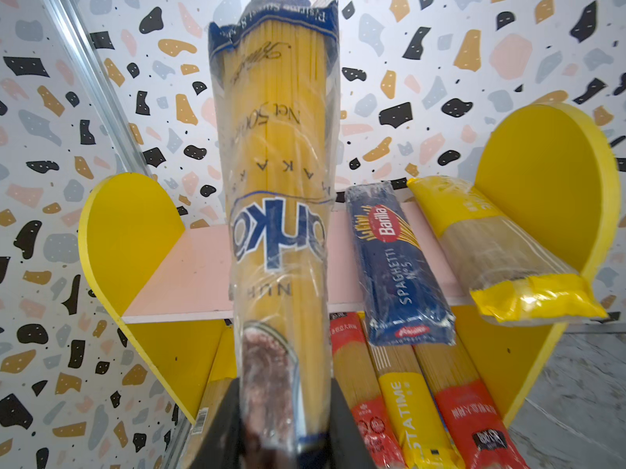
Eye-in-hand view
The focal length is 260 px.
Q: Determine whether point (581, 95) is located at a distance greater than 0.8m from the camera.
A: No
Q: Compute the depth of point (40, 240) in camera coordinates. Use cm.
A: The camera is 37cm from point (40, 240).
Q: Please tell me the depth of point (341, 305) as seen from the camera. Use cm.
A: About 28cm from the camera.
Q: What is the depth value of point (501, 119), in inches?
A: The camera is 19in from point (501, 119).
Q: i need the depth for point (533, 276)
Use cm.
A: It's about 23cm away.
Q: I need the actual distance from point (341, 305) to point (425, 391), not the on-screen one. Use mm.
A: Approximately 271mm.
